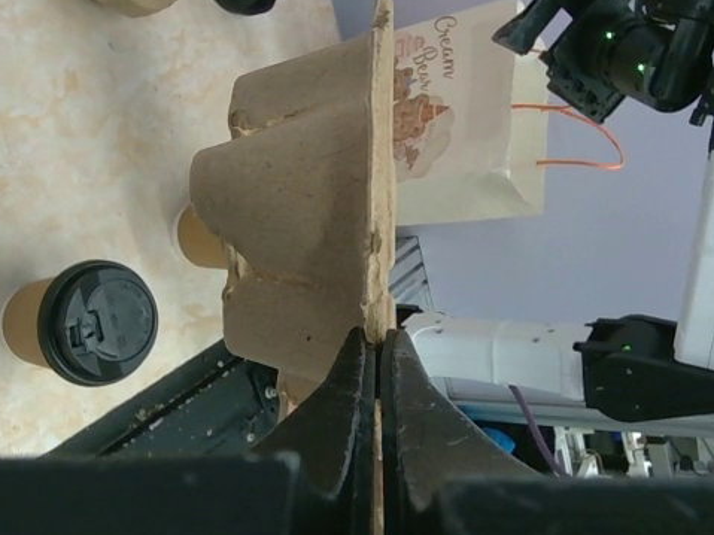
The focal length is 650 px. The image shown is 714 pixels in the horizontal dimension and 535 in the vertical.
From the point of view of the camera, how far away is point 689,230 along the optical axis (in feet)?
2.67

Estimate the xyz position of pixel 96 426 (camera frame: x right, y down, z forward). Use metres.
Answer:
(-0.224, 0.137, 0.561)

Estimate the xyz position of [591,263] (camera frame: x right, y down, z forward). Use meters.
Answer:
(0.330, -0.006, 0.896)

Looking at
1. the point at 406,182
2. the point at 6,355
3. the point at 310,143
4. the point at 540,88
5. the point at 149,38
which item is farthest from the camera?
the point at 540,88

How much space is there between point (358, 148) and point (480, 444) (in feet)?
0.26

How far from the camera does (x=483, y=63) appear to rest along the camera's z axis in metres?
0.70

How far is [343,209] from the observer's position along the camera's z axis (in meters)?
0.14

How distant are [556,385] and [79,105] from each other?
49.3cm

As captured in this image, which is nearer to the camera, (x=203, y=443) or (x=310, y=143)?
(x=310, y=143)

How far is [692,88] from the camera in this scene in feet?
1.51

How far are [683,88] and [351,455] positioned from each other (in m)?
0.48

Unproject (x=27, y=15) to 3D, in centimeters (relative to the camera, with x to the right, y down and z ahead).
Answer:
(-26.7, -20.5, 52.5)

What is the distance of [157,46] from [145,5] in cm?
9.5

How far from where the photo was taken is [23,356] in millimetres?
490

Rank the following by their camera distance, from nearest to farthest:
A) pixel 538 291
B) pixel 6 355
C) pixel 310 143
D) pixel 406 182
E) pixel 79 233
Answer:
pixel 310 143
pixel 6 355
pixel 79 233
pixel 406 182
pixel 538 291

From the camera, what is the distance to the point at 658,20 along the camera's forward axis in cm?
46.1

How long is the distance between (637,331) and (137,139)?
0.49m

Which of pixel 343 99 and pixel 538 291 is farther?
pixel 538 291

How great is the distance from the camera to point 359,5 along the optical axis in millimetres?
893

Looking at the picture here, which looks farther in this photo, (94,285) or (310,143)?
(94,285)

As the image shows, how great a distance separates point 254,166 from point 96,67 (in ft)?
1.60

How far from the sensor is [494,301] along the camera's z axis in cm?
99.8

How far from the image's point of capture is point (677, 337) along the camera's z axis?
52.5cm
